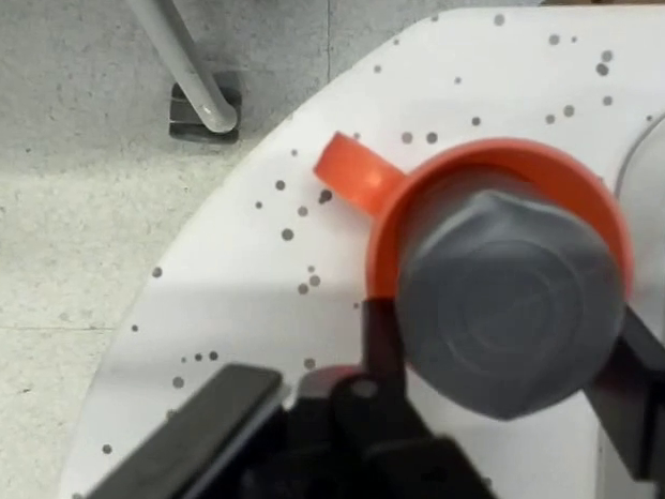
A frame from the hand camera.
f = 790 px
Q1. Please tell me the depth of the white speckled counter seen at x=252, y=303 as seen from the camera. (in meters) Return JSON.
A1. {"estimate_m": 0.217}

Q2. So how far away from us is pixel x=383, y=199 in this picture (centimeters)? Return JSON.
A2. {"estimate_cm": 17.5}

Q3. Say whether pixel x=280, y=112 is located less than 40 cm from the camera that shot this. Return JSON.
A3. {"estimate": false}

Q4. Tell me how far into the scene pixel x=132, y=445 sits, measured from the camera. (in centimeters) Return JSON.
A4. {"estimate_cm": 22.7}

